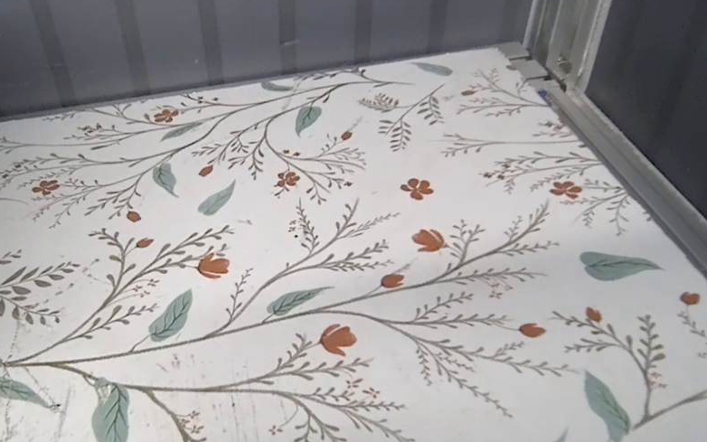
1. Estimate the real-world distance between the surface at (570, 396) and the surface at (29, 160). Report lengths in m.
0.320 metres.
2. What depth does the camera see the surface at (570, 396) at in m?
0.242 metres.
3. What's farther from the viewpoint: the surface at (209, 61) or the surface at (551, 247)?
The surface at (209, 61).
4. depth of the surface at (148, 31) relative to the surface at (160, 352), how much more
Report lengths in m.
0.180 metres.
